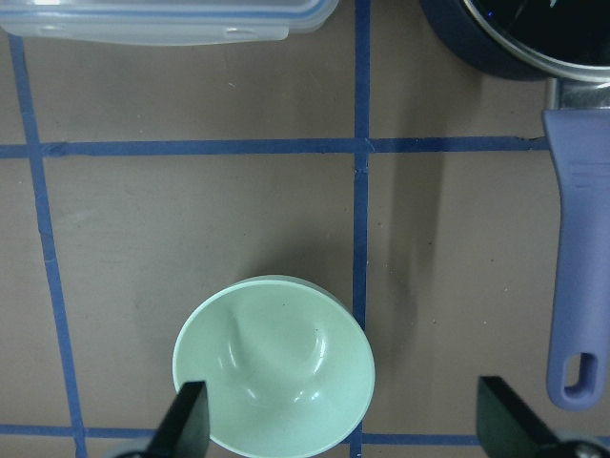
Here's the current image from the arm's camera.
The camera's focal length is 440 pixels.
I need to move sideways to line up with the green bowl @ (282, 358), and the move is three centimetres left.
